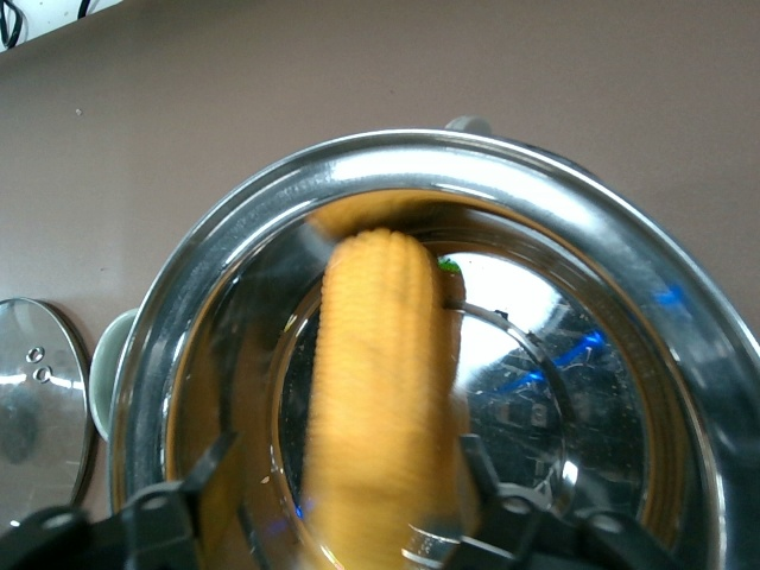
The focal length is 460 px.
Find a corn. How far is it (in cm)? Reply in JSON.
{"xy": [380, 380], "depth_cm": 18.2}
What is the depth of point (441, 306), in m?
0.201
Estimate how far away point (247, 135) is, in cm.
36.3
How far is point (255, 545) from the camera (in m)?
0.219
